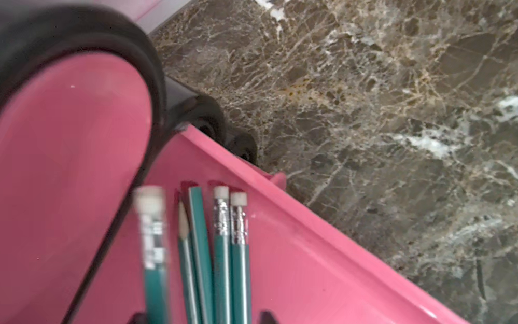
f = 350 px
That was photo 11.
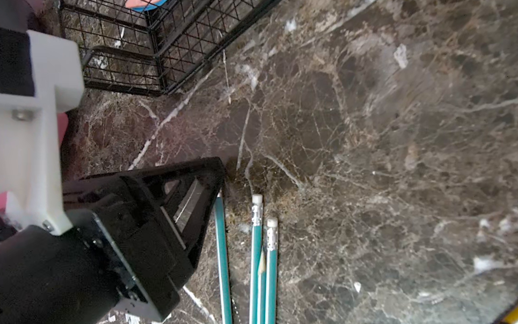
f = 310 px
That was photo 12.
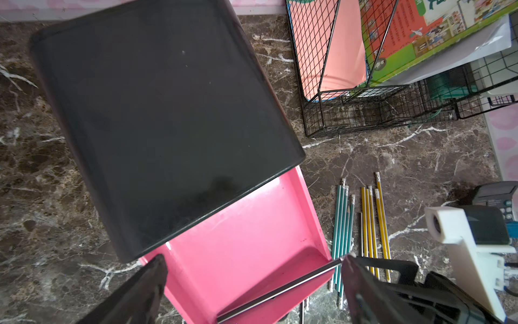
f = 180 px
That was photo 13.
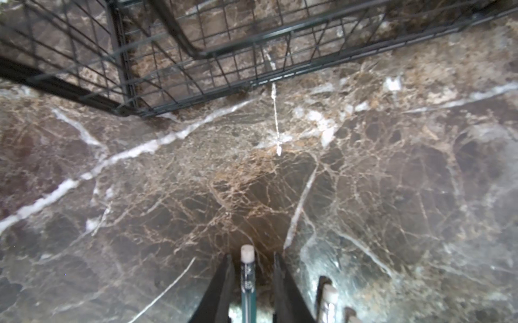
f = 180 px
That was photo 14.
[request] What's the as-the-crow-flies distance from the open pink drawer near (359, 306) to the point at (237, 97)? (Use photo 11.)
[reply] About 14.9 cm.
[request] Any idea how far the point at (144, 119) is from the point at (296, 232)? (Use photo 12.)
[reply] About 20.1 cm.
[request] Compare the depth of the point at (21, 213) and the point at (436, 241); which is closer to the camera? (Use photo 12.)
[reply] The point at (436, 241).
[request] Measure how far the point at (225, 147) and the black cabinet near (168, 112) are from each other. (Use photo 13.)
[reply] About 5.7 cm.
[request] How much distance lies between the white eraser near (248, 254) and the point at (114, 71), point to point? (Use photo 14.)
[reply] About 11.3 cm.
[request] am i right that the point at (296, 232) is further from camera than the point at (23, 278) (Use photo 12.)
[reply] Yep.
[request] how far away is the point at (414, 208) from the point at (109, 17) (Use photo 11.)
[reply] About 18.5 cm.
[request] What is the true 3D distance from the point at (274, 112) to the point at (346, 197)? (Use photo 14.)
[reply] About 5.5 cm.
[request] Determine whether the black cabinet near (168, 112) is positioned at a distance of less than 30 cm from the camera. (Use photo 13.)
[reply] Yep.
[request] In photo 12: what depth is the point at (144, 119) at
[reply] About 32.5 cm.
